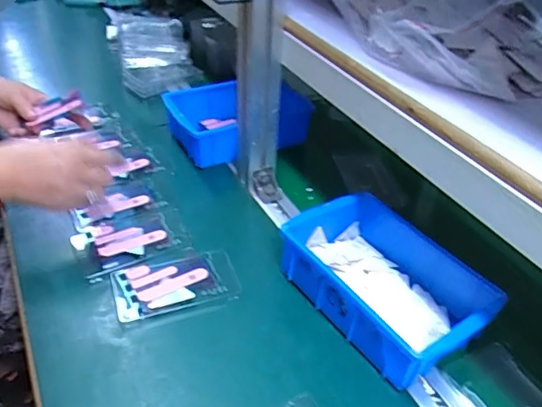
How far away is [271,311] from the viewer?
1.713ft

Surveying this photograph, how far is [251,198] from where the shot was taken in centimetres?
67.4

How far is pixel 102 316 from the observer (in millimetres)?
502

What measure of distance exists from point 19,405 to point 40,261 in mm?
669

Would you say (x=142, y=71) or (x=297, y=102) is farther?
(x=142, y=71)

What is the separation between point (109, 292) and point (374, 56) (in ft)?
1.209

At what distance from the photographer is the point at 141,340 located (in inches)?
19.19

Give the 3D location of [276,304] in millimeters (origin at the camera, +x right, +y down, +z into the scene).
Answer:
(6, 108, 531)

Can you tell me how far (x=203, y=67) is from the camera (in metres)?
0.935

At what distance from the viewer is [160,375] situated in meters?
0.457

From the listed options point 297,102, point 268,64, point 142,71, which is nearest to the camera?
point 268,64

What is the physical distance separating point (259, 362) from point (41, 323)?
0.223 meters

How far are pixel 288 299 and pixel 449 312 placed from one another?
0.172 m

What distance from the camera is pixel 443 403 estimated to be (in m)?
0.456

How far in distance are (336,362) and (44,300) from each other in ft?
1.038

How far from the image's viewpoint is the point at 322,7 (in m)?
0.562

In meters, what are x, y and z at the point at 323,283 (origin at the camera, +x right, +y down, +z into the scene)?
(0.052, 0.080, 0.497)

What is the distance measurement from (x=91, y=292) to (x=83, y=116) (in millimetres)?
296

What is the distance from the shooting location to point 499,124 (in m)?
0.463

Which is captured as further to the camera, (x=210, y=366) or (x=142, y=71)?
(x=142, y=71)

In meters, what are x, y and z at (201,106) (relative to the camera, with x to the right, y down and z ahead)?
(-0.109, -0.152, 0.778)

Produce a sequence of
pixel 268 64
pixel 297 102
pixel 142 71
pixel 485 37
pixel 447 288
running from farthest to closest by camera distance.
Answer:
pixel 142 71 > pixel 297 102 > pixel 268 64 > pixel 447 288 > pixel 485 37
